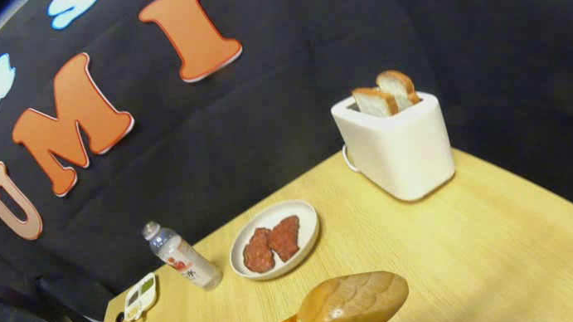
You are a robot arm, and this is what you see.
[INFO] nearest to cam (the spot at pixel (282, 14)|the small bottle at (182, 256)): the small bottle at (182, 256)
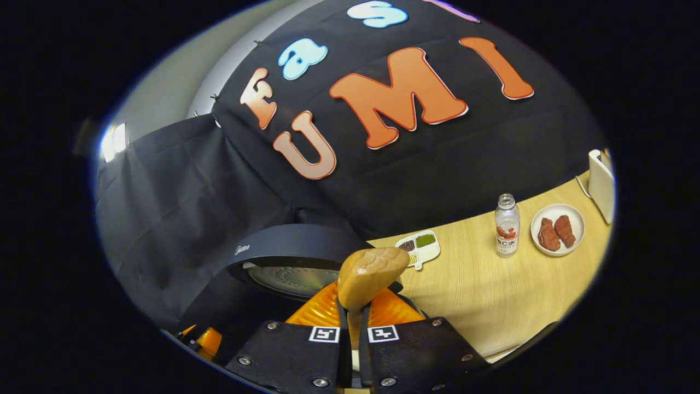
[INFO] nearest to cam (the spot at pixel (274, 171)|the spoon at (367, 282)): the spoon at (367, 282)
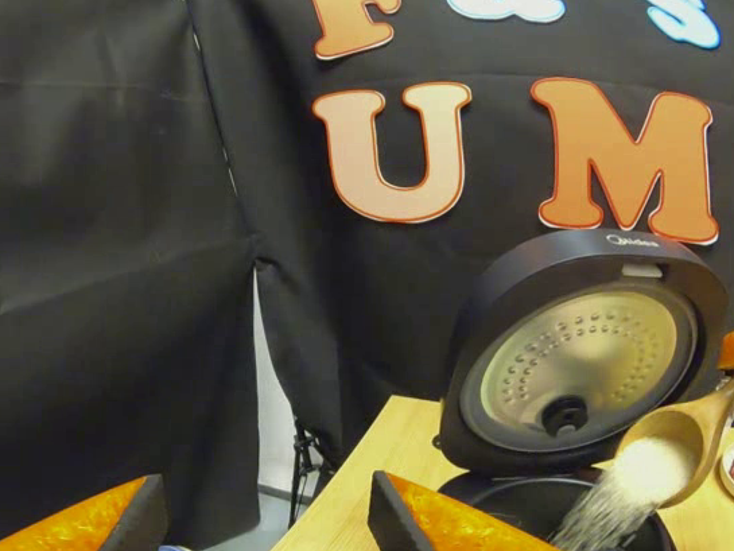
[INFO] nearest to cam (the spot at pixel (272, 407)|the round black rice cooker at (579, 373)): the round black rice cooker at (579, 373)
